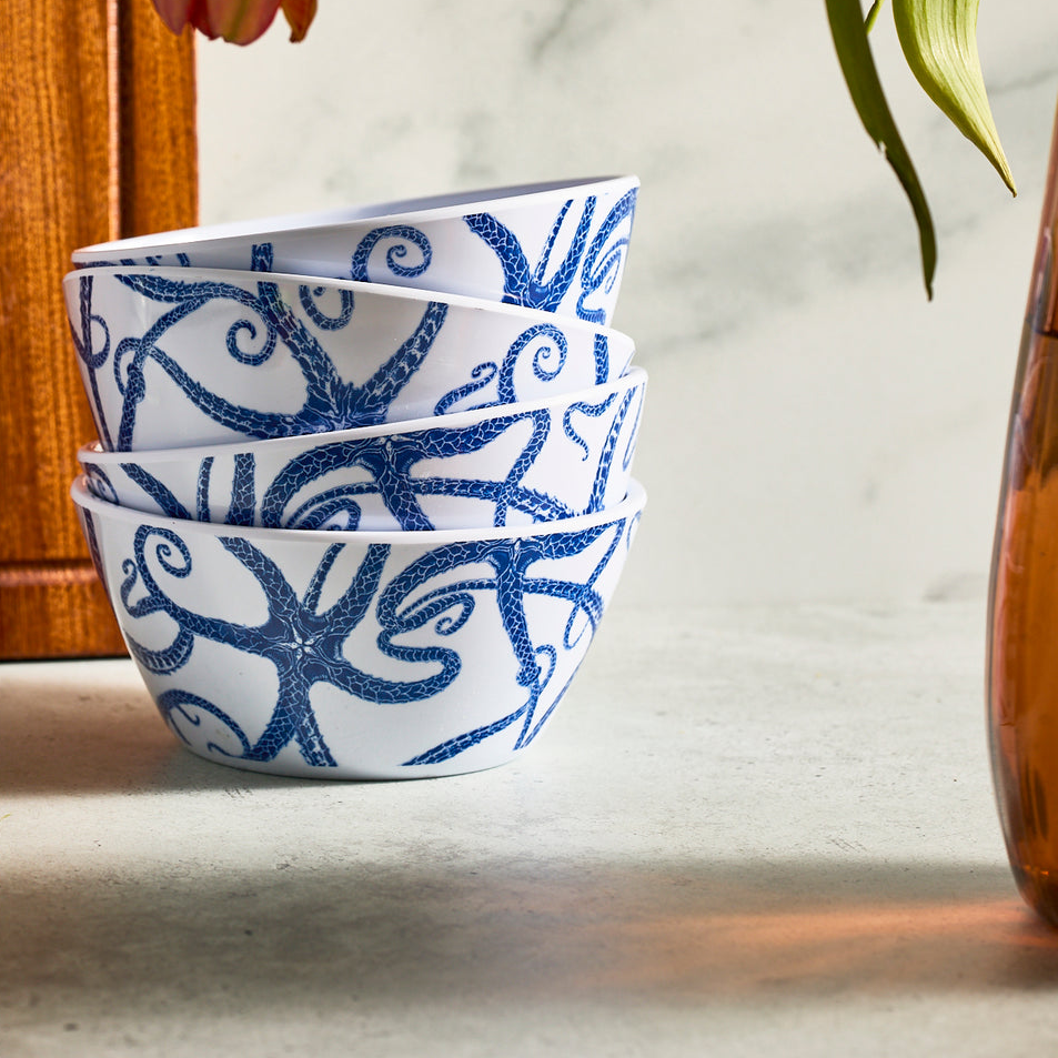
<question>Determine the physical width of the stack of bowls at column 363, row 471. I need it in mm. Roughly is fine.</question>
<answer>About 168 millimeters, judging by the image.</answer>
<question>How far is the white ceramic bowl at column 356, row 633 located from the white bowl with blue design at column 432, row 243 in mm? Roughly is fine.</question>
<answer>111 millimeters</answer>
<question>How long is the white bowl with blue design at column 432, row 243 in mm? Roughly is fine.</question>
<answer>Maybe 153 millimeters.</answer>
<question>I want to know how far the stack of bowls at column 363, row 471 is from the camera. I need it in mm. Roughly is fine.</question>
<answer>That's 621 millimeters.</answer>
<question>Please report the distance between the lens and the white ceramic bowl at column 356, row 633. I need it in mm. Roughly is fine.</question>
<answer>It's about 629 millimeters away.</answer>
